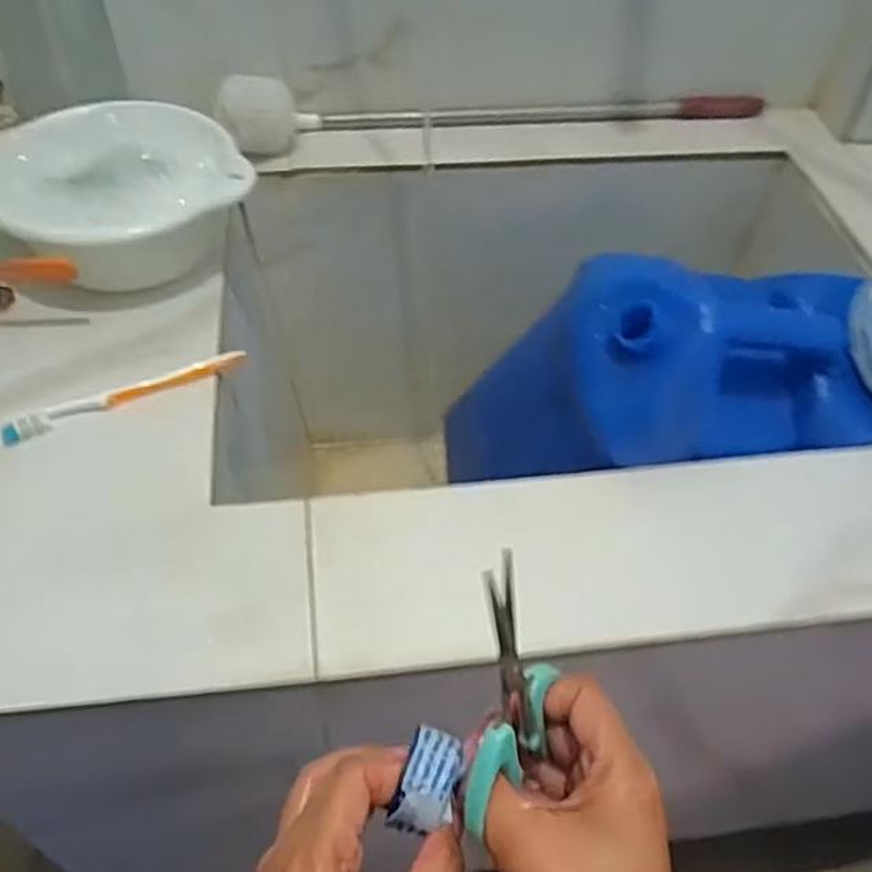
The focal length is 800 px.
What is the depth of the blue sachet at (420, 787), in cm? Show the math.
Edges: (445, 730), (411, 833)
True span: about 4.2 cm
Span in pixels = sqrt((445 - 411)^2 + (833 - 730)^2) = 108 px
Distance from the camera = focal length * true span / span in pixels = 800 * 4.2 / 108 = 31.1 cm
